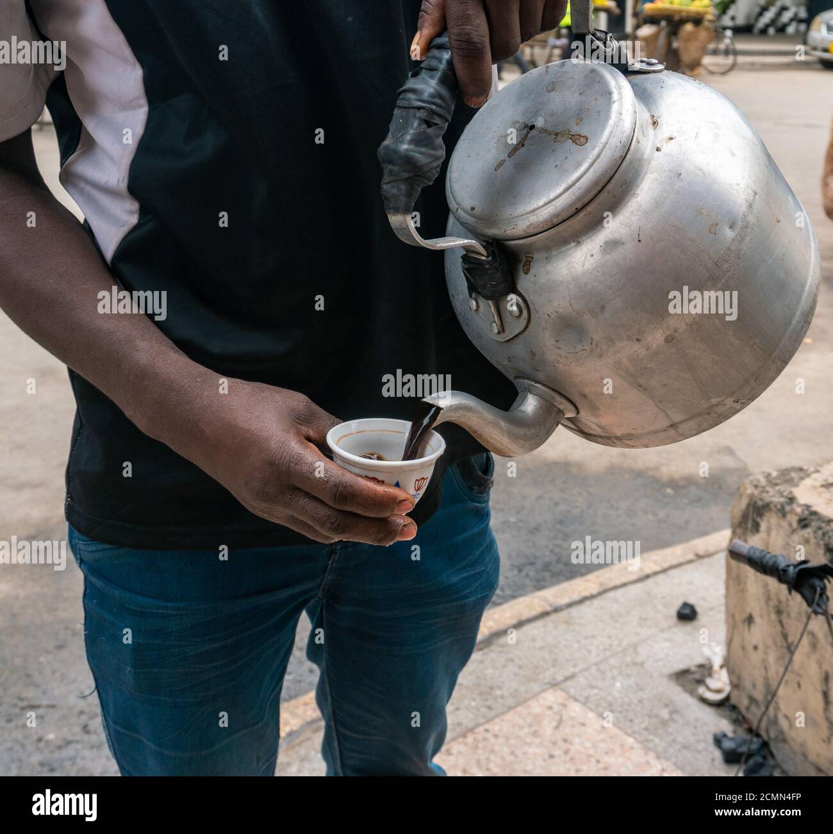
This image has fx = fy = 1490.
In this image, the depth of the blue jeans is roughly 115.1 cm.
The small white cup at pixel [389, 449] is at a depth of 104.9 cm.
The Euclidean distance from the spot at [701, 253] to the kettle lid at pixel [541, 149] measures 12.7 cm.
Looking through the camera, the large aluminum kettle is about 99.1 cm away.
